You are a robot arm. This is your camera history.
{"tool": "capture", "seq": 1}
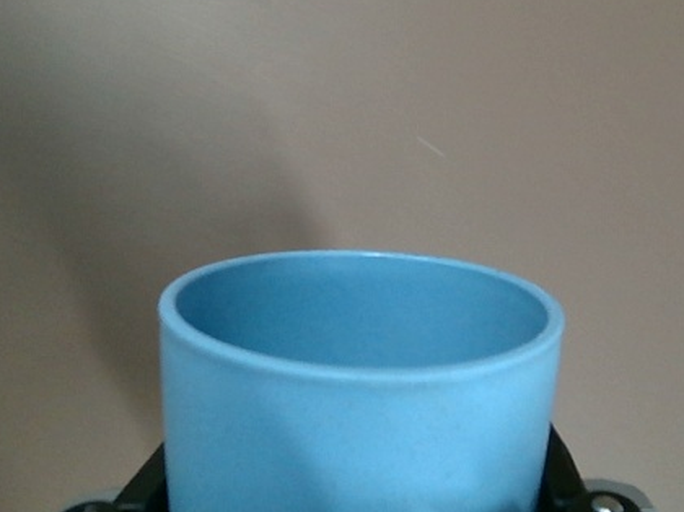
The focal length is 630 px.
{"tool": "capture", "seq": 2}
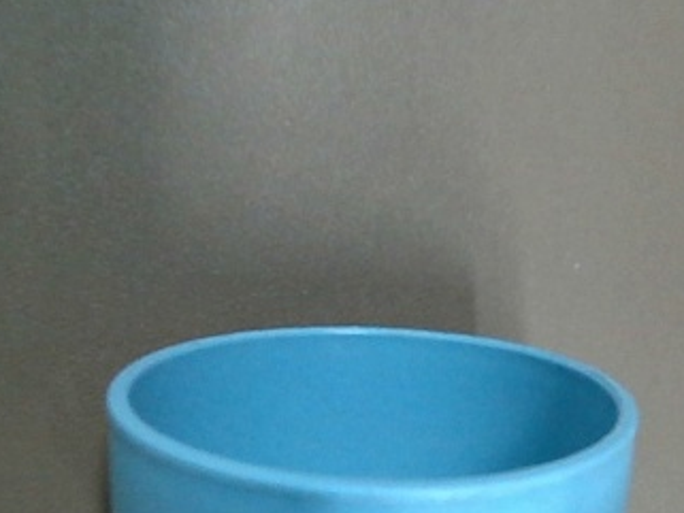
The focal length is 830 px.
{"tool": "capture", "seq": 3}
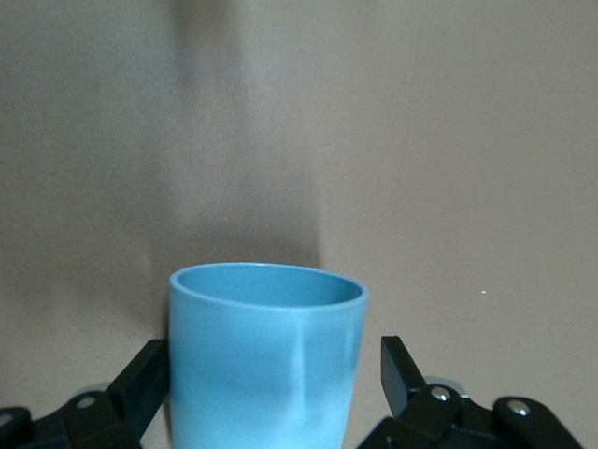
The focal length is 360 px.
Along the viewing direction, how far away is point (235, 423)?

12.5 cm

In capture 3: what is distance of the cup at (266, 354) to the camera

12.1 cm

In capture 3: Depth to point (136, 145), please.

17.6 cm

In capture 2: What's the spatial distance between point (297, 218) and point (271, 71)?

3.0 cm

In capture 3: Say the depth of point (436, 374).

22.4 cm

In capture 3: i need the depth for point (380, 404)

21.2 cm

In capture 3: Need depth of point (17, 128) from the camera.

16.0 cm

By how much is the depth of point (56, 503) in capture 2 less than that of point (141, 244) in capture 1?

10.3 cm

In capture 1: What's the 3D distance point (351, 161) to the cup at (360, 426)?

19.9 cm

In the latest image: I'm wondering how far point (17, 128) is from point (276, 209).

12.4 cm

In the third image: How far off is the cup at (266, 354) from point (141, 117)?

13.0 cm

